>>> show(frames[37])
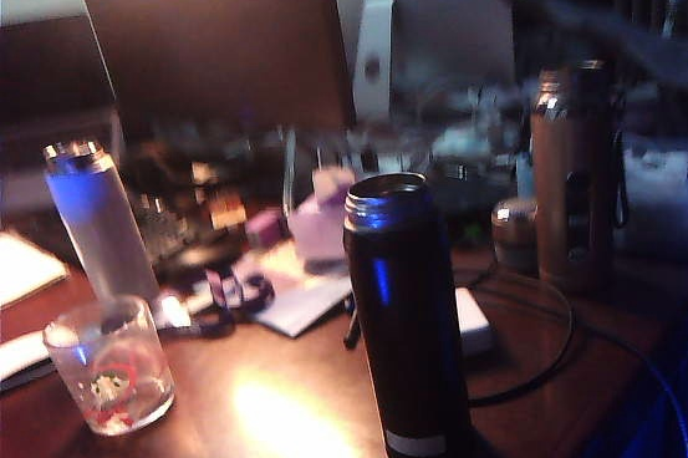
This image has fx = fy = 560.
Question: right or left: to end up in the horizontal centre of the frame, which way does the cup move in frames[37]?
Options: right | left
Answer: right

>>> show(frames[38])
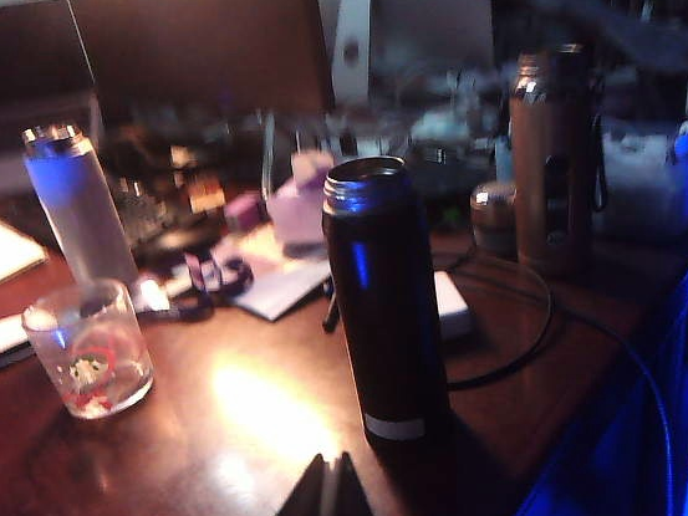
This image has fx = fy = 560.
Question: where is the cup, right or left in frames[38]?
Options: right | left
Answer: left

